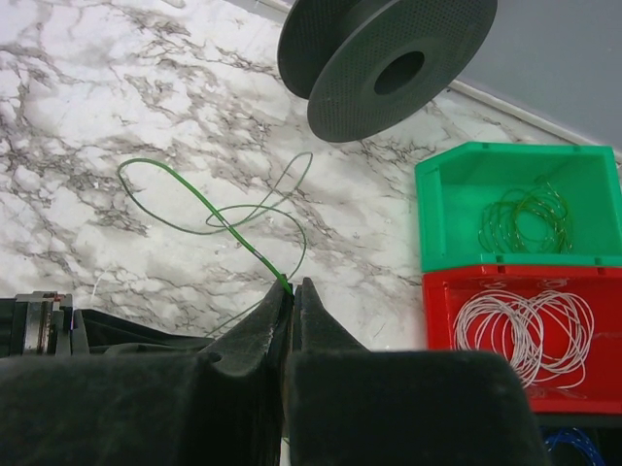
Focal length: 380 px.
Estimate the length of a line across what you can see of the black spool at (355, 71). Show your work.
True size: about 19.9 cm
Edges: (279, 71), (461, 71)
Size in pixels = 461 - 279 = 182 px
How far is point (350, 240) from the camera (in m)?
0.43
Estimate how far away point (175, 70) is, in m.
0.49
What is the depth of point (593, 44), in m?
0.38
